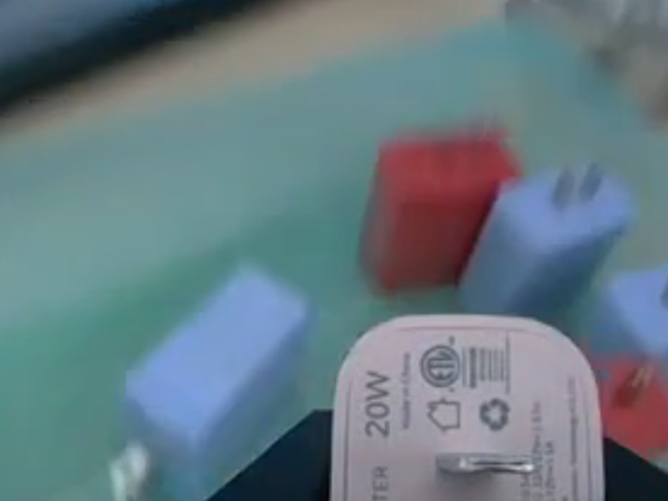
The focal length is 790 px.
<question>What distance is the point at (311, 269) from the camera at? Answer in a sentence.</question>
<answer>I'd say 29.9 cm.</answer>
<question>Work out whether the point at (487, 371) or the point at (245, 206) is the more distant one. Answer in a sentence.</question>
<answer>The point at (245, 206), it's more distant.</answer>
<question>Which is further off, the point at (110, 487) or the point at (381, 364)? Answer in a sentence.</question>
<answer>That would be the point at (110, 487).</answer>
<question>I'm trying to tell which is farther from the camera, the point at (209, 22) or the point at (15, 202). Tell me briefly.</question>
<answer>Farther: the point at (209, 22)</answer>
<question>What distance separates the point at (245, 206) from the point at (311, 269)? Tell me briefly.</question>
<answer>Close to 3.8 cm.</answer>
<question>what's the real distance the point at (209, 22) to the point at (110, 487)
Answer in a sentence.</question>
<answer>I'd say 23.3 cm.</answer>
